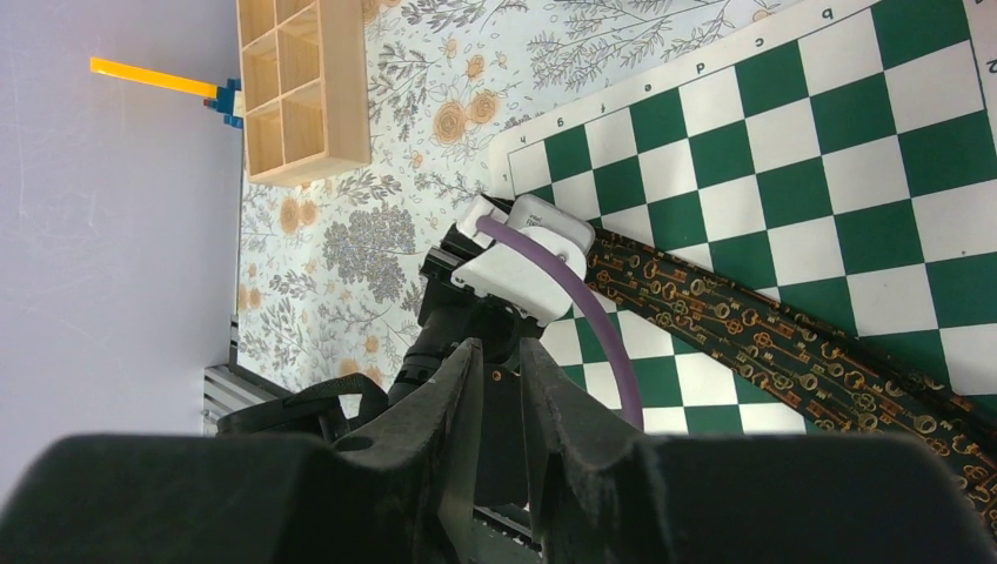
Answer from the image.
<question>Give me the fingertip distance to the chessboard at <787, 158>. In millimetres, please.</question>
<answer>Roughly 263 millimetres.</answer>
